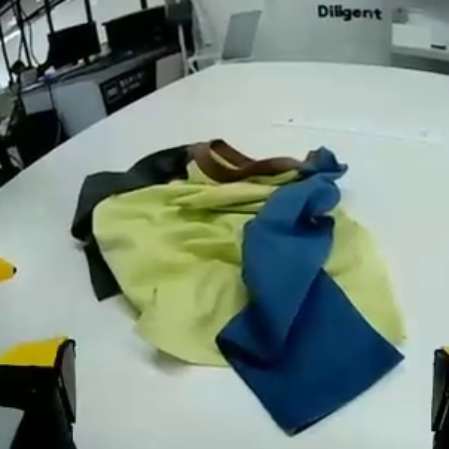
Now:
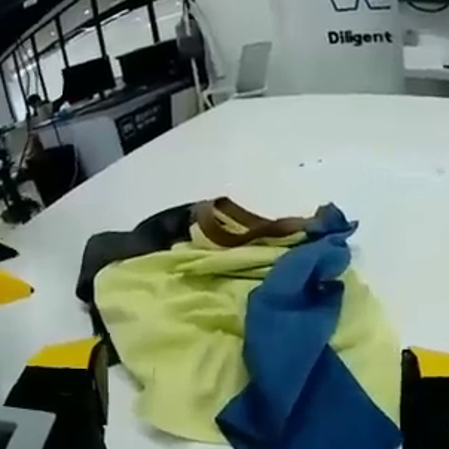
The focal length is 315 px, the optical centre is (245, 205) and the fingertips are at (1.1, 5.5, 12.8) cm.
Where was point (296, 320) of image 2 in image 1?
[292, 245]
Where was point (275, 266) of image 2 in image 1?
[269, 201]
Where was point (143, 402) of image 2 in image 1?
[142, 325]
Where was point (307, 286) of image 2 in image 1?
[300, 218]
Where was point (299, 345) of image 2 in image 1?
[295, 269]
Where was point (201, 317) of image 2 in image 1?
[198, 245]
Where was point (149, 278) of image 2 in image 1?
[147, 209]
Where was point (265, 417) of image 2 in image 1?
[265, 334]
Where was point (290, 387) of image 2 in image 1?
[288, 307]
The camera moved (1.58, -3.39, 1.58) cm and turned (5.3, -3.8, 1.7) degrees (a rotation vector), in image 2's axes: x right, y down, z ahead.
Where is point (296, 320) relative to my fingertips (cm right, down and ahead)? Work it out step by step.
Match in image 1: (292, 245)
Lens distortion: too large to triangulate
Depth by eye ≈ 22.0 cm
Right of the camera ≈ 3.8 cm
Down from the camera ≈ 8.5 cm
Offset = (right, down, depth) - fingertips = (3.8, 8.5, 22.0) - (1.1, 5.5, 12.8) = (2.7, 3.0, 9.2) cm
If I closed now, would that point be between the fingertips? no
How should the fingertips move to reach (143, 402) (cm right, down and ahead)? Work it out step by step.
Match in image 1: (142, 325)
Lens distortion: too large to triangulate
Depth by eye ≈ 18.1 cm
Right of the camera ≈ -7.2 cm
Down from the camera ≈ 13.8 cm
Offset = (right, down, depth) - fingertips = (-7.2, 13.8, 18.1) - (1.1, 5.5, 12.8) = (-8.3, 8.3, 5.3) cm
If I closed now, would that point be between the fingertips? no
